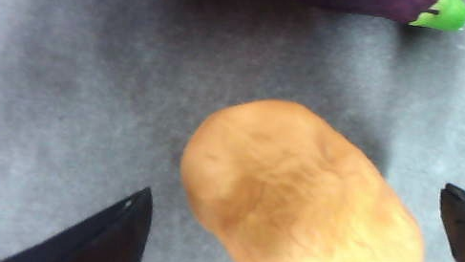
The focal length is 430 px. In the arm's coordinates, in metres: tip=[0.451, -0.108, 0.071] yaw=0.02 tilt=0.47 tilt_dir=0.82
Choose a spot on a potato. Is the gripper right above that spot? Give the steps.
Potato: pixel (305, 213)
Where the gripper would land: (297, 200)
Error right in the image ~ 0.001 m
Error up in the image ~ -0.004 m
Image right, in the arm's axes = (cos(yaw), sin(yaw)) = (cos(0.02), sin(0.02)) = (1.000, 0.020)
Image up, in the arm's axes = (-sin(yaw), cos(yaw)) = (-0.020, 1.000)
Move = error right * image right + error up * image up = 0.001 * (1.000, 0.020) + (-0.004) * (-0.020, 1.000) = (0.001, -0.004) m
Target = tip + move = (0.451, -0.108) + (0.001, -0.004) = (0.452, -0.112) m
Length of the move = sqrt(0.001**2 + (-0.004)**2) = 0.004 m
Lined up (within 0.02 m)? 0.004 < 0.02, so yes
